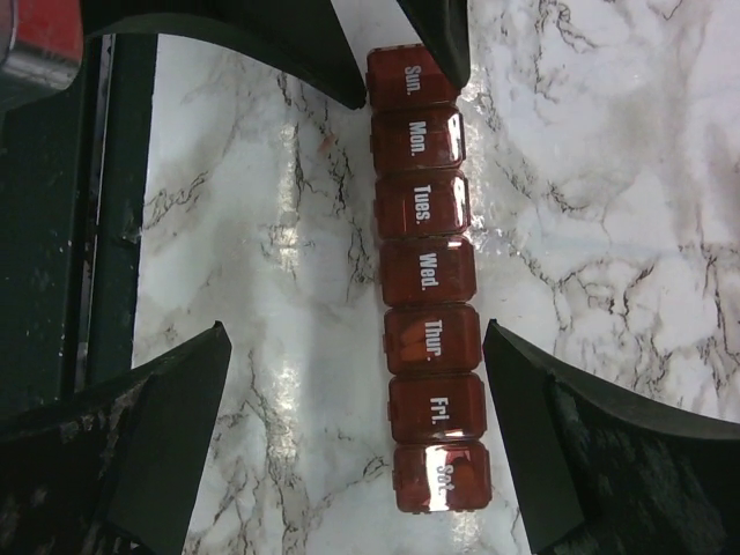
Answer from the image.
What depth would a depth sensor at the camera report for point <481, 20>, in meters? Just the number.
0.219

Judging from the image, how far is point <481, 20> from point <102, 109>, in meters? Just the number.
0.200

Measure point <431, 452> to point <120, 335>, straight line. Measure in meters. Just the number.
0.169

